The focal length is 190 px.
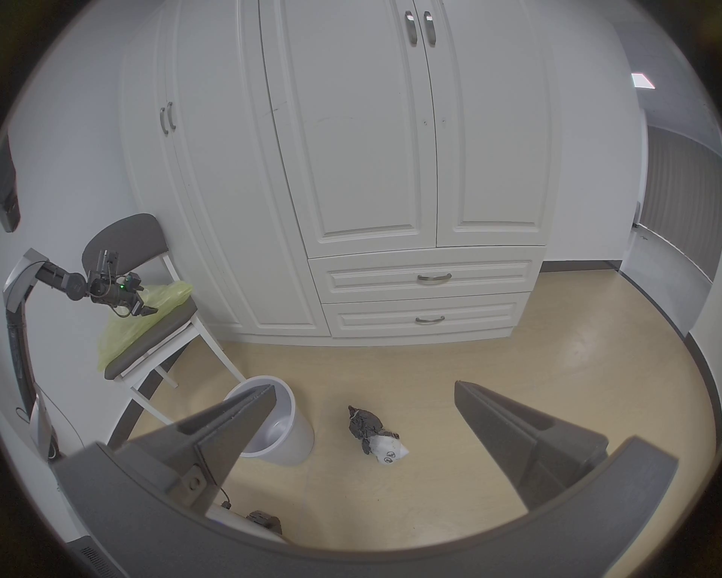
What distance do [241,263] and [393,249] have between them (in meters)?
0.54

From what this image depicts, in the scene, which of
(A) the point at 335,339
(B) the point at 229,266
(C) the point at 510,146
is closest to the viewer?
(C) the point at 510,146

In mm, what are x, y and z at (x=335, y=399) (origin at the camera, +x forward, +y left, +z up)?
(651, 88, -402)

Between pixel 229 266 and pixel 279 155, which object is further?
pixel 229 266

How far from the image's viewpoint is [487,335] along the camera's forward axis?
739mm

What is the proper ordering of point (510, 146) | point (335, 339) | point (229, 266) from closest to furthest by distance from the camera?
point (510, 146)
point (229, 266)
point (335, 339)

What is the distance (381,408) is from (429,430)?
0.17 meters

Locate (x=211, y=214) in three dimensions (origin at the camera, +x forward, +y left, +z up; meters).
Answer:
(0.535, 0.509, 0.255)

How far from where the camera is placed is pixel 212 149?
1.352 ft

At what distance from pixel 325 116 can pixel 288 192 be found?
224mm

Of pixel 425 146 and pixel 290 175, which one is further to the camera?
pixel 290 175

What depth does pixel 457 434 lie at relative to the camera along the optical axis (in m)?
0.48

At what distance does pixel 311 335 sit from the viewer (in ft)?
2.72

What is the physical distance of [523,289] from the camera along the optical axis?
58.0cm

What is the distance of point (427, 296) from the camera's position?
642 millimetres

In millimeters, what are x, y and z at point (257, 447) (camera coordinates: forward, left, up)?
(460, 323, -498)

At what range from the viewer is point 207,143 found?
399mm

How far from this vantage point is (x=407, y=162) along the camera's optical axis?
0.42 metres

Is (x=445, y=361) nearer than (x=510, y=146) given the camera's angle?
No

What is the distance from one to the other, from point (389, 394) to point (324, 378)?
0.875ft

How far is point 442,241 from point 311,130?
46.1 centimetres

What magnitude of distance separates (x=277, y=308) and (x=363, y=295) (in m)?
0.36

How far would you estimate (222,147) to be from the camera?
0.41 meters
